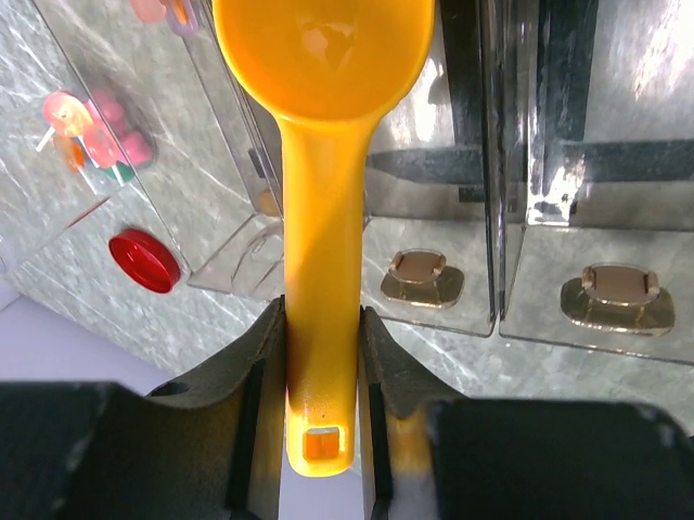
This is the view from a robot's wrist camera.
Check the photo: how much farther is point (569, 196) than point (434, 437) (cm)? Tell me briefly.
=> Behind point (434, 437), at a greater camera distance, sits point (569, 196), by 14.3 centimetres.
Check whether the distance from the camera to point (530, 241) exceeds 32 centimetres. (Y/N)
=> N
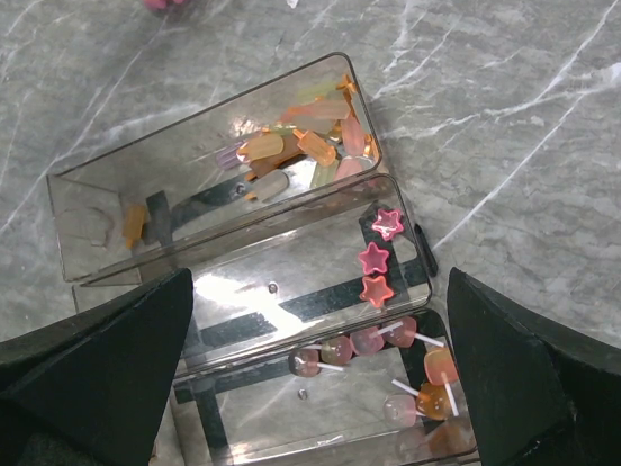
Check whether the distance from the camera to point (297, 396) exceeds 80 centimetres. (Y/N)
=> N
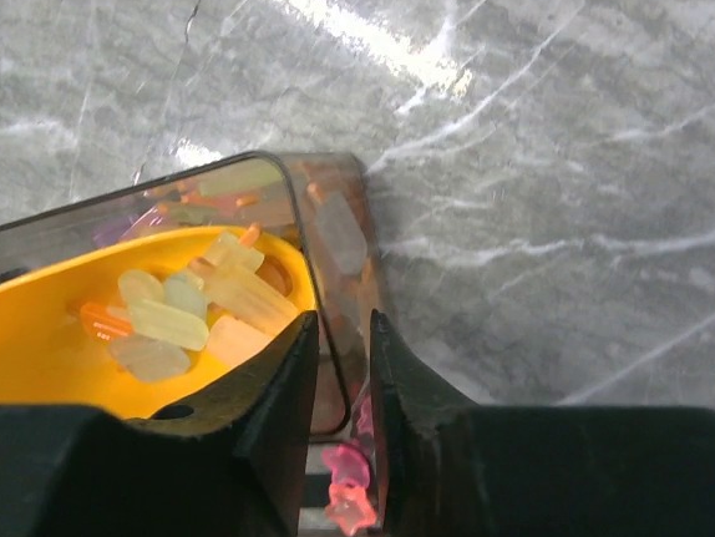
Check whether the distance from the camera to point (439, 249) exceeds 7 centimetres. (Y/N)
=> Y
